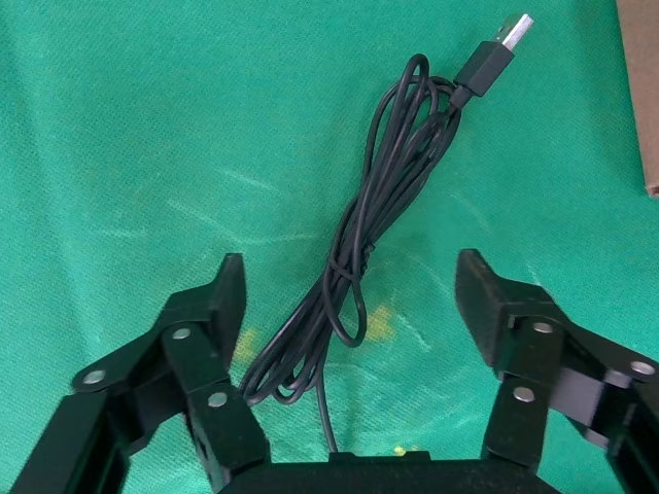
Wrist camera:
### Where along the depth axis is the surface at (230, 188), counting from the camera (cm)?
About 17.9 centimetres.

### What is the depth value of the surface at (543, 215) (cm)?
About 19.2 centimetres.

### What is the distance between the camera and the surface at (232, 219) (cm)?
About 17.9 centimetres.

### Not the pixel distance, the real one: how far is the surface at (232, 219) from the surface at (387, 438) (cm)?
About 11.1 centimetres.

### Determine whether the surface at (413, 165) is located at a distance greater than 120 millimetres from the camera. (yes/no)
Yes.

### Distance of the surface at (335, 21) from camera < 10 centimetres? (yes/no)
No.

